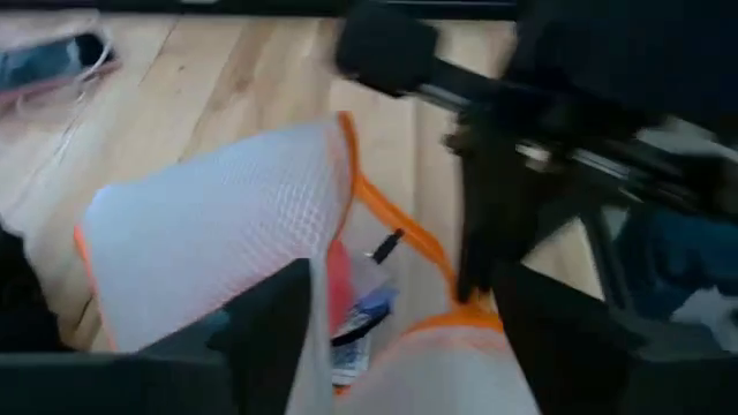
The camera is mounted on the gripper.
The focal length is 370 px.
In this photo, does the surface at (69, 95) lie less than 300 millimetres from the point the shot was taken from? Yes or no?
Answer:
No.
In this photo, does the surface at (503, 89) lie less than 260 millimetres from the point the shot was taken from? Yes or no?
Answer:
Yes.
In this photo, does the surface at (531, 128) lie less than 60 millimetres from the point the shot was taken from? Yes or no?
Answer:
No.
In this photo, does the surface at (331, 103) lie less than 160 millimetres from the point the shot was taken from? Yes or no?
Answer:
No.
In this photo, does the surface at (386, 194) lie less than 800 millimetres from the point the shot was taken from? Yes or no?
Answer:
Yes.
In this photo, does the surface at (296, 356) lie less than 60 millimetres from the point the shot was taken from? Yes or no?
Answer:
No.
